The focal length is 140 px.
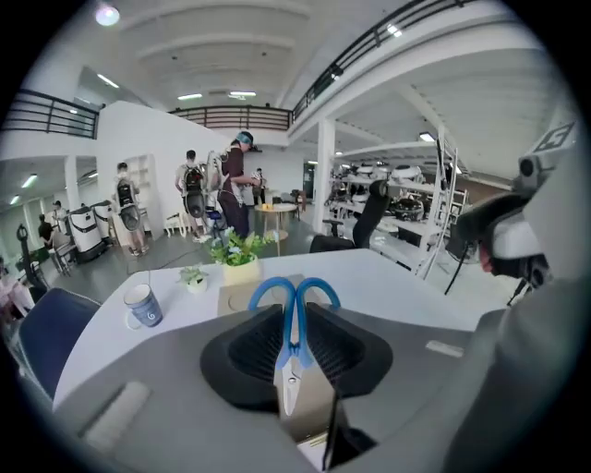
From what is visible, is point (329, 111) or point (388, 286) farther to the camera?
point (329, 111)

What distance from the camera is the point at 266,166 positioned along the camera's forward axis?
200.40 inches

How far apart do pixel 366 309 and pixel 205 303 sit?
0.45m

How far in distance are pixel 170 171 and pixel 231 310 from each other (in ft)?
12.09

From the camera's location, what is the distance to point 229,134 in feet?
11.79

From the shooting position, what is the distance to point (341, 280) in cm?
46.3

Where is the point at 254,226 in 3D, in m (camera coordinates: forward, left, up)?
(3.423, 1.015, 0.241)

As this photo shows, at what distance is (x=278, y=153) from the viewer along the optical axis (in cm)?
505.2

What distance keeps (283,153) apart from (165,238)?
16.113 ft

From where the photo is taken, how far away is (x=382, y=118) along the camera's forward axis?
7.098 ft

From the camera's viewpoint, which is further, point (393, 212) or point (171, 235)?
point (171, 235)

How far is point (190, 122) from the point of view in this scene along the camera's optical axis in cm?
210.3

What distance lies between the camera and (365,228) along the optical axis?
1.23 meters

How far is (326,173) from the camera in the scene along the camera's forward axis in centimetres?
255.6

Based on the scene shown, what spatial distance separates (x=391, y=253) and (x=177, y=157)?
14.034ft

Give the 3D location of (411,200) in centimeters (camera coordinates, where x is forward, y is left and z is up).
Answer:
(136.1, -139.3, 42.5)

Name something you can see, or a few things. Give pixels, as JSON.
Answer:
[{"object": "scissors", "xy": [288, 381]}]

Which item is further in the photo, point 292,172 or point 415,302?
point 292,172
